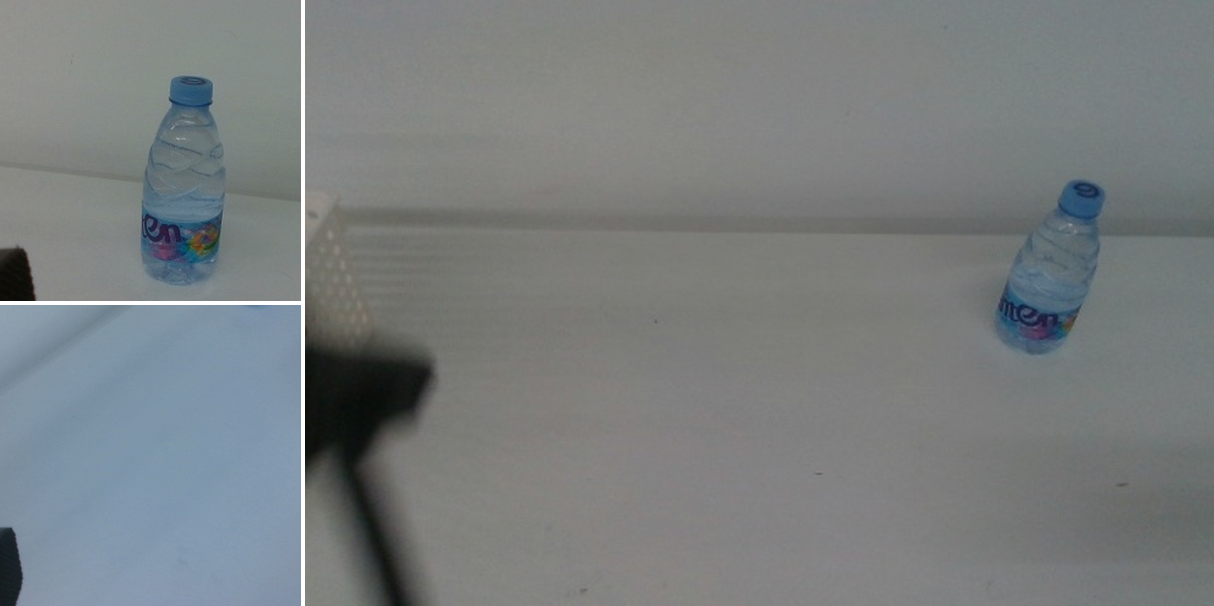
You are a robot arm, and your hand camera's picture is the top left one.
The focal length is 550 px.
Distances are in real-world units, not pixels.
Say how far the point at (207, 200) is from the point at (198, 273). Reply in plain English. It comes to 6.5 cm.
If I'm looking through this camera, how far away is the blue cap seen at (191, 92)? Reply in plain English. 39.4 cm from the camera.
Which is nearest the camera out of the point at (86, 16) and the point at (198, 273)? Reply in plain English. The point at (198, 273) is closer.
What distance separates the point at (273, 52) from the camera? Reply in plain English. 59.2 cm or so.
